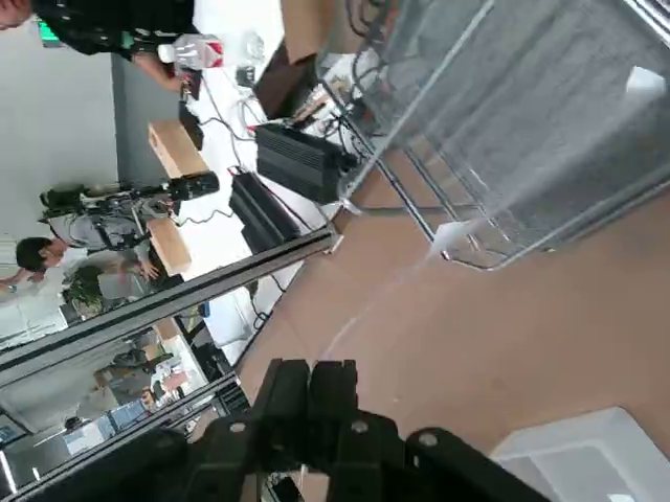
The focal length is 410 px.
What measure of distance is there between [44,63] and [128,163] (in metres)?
1.394

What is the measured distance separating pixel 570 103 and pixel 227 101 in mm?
958

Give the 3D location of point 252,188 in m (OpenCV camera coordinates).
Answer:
(-0.228, -0.178, 1.080)

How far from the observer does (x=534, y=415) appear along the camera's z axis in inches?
26.72

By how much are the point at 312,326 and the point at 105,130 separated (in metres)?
4.363

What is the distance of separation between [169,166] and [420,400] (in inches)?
42.00

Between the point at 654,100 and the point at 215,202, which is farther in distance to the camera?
the point at 215,202

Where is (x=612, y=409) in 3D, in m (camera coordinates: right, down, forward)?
(0.387, 0.218, 0.566)

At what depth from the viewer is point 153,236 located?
70.77 inches

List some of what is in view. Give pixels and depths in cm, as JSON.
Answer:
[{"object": "file organizer", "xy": [543, 115], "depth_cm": 36.9}]

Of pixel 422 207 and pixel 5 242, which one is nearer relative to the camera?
pixel 422 207

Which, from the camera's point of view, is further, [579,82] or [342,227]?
[342,227]

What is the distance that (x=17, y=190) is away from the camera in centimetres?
434.5

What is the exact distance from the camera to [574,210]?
15.00 inches

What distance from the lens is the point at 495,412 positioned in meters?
0.740

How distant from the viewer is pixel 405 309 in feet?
2.732

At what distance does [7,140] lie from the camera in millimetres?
3912

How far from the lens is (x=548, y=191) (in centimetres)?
39.4
